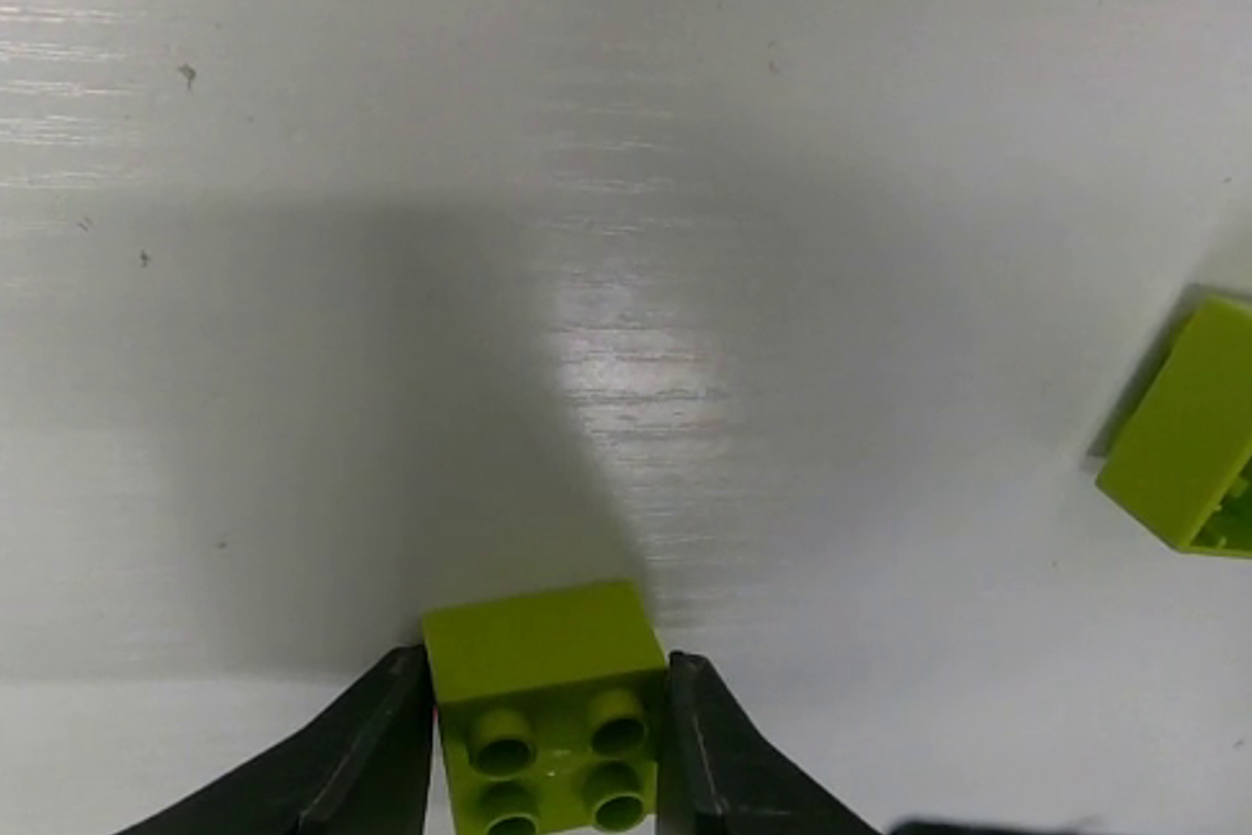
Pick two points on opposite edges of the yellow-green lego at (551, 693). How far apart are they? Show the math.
True size: about 3.5 cm
Edges: (536, 595), (572, 829)
Size in pixels = sqrt((572 - 536)^2 + (829 - 595)^2) = 237 px
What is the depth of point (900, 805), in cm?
20.3
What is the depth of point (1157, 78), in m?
0.12
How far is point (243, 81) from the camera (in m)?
0.10
